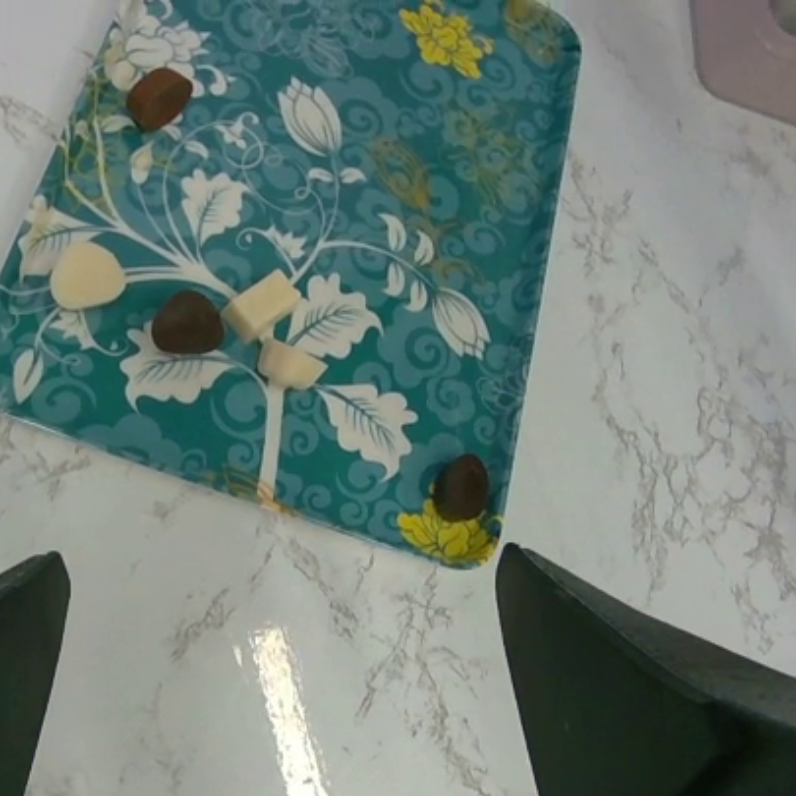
> Would a 0.7m advance of the TCP along its approach vector fall short of the tray at (x=368, y=148)?
(A) No (B) Yes
(A) No
> hmm, the tray at (x=368, y=148)... left of my hand or right?
(A) right (B) left
(A) right
